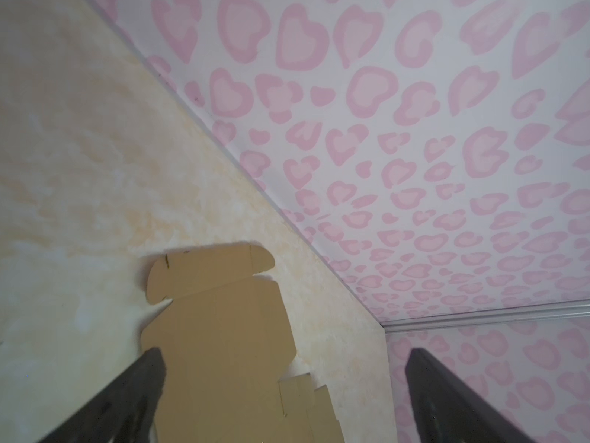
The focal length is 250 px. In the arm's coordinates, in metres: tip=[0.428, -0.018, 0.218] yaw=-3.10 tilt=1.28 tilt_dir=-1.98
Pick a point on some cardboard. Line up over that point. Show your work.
Cardboard: pixel (220, 333)
Spot straight below the gripper: (62, 382)
Gap right in the image ≈ 0.151 m
Gap up in the image ≈ 0.054 m
Image right, in the arm's axes = (cos(yaw), sin(yaw)) = (cos(-3.10), sin(-3.10)) = (-0.999, -0.042)
Image up, in the arm's axes = (-sin(yaw), cos(yaw)) = (0.042, -0.999)
Move = gap right × image right + gap up × image up = 0.151 × (-0.999, -0.042) + 0.054 × (0.042, -0.999) = (-0.149, -0.060) m
Target = tip + move = (0.428, -0.018) + (-0.149, -0.060) = (0.279, -0.078) m
Distance to move = √((-0.149)² + (-0.060)²) = 0.161 m
Lined up before the move (within 0.02 m)? 0.161 ≥ 0.02, so no
